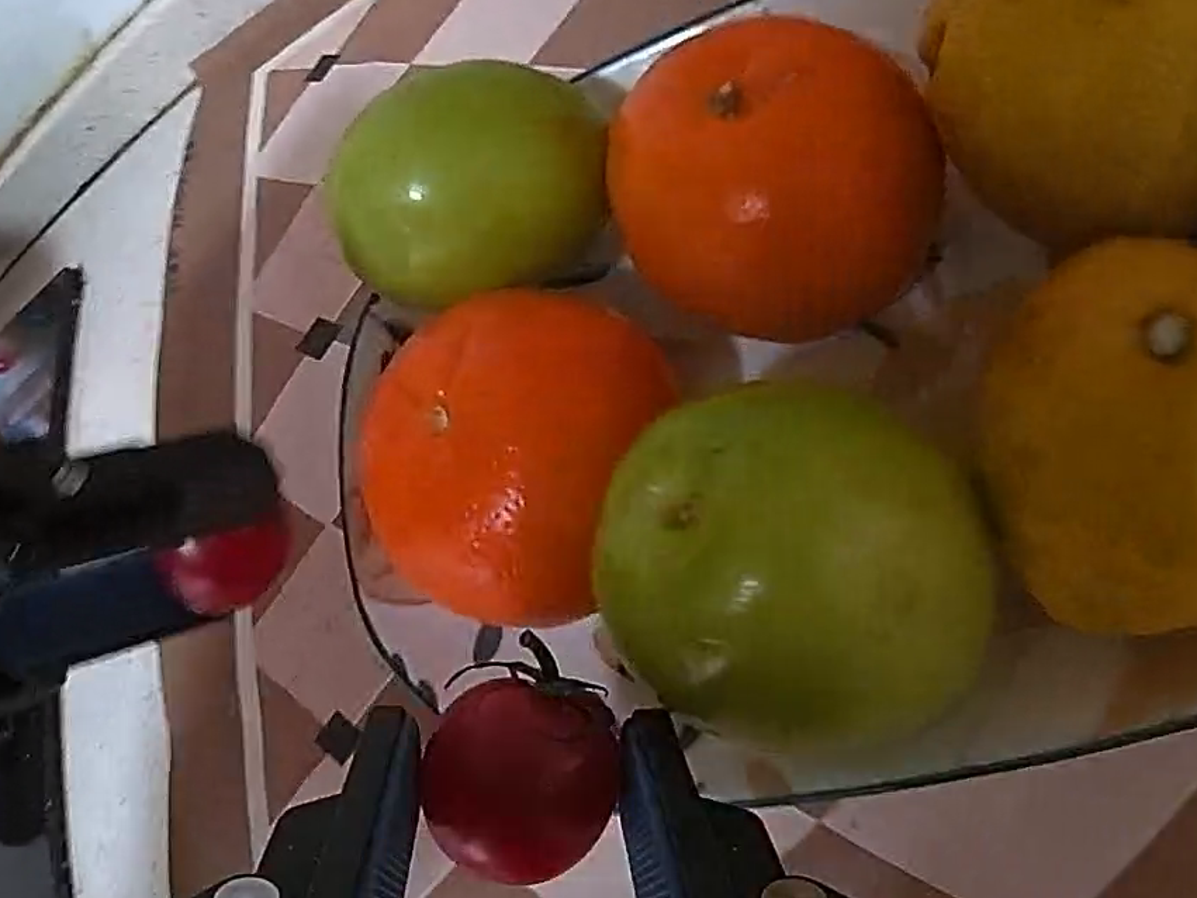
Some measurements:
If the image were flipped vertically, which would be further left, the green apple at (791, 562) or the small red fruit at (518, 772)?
The small red fruit
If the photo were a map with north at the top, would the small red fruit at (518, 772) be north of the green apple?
No
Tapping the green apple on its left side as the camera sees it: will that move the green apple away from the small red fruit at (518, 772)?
Yes
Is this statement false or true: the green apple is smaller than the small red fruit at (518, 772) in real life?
False
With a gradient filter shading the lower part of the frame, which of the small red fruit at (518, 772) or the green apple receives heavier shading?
The small red fruit
